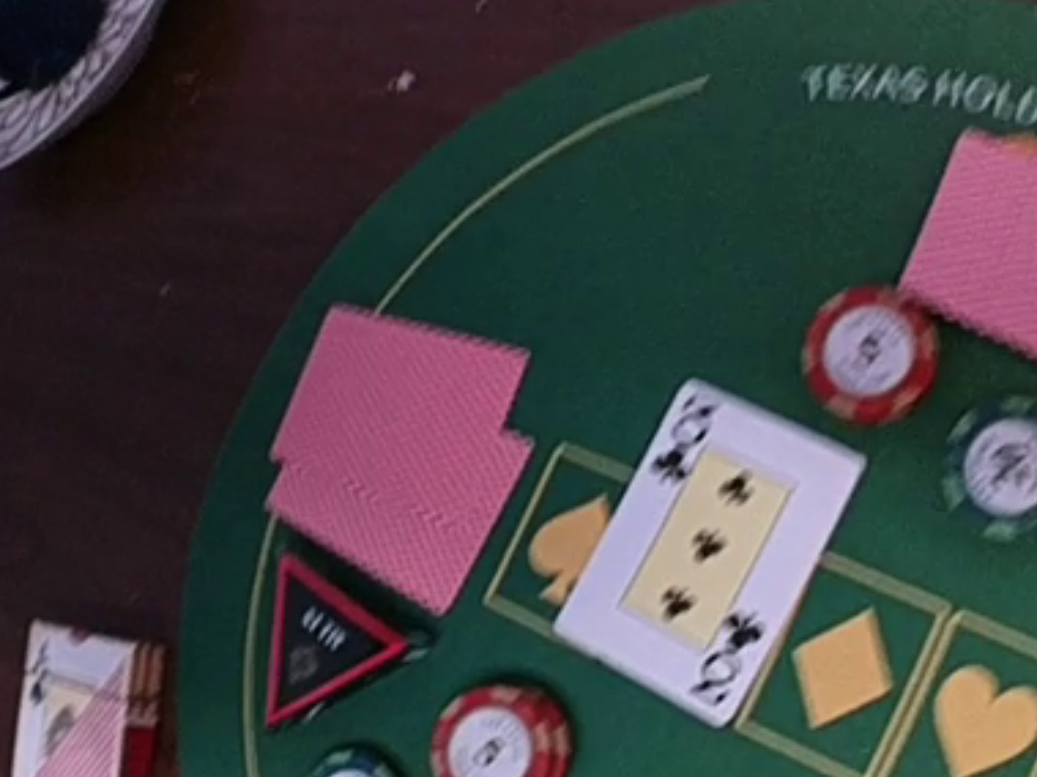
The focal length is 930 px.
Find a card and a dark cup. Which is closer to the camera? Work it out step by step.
Card: pixel (690, 584), depth ≈ 27.0 cm
Dark cup: pixel (4, 4), depth ≈ 42.8 cm
Depths: 27.0 < 42.8
Answer: card
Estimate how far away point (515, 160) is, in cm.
33.6
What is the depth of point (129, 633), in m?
0.37
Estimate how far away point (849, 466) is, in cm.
25.6
